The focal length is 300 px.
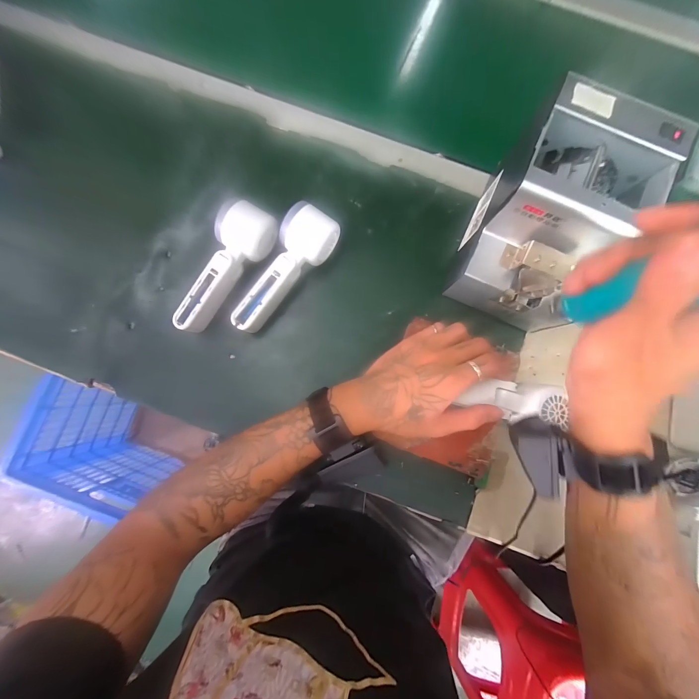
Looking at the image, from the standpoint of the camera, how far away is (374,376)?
0.31 meters

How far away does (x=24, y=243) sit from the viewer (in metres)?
0.45

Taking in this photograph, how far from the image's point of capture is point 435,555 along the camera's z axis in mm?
472

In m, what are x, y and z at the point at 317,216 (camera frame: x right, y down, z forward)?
(-0.036, -0.151, 0.342)

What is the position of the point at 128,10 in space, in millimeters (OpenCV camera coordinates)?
(-452, -694, 617)

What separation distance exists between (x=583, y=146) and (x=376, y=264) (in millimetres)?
229

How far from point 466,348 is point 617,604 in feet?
0.73

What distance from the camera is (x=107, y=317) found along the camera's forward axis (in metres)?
0.37

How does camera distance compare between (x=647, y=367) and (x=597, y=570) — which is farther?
(x=597, y=570)

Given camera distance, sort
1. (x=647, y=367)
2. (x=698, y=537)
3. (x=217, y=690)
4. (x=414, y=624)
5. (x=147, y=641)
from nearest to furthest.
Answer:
(x=647, y=367) < (x=217, y=690) < (x=147, y=641) < (x=698, y=537) < (x=414, y=624)

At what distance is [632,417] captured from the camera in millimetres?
191

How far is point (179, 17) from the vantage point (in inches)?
26.62

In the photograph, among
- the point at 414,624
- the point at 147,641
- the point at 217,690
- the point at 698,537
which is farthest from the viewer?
the point at 414,624

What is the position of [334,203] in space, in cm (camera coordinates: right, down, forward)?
(-1.9, -19.0, 39.3)

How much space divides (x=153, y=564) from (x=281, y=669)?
0.427 feet

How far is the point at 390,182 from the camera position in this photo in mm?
391

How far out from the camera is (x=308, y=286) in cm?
38.2

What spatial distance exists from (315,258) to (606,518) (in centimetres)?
35.4

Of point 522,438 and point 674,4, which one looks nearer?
point 522,438

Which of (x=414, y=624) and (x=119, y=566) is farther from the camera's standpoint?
(x=414, y=624)

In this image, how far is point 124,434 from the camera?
0.91 m

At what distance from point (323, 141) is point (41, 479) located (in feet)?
2.66

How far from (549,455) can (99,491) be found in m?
0.88
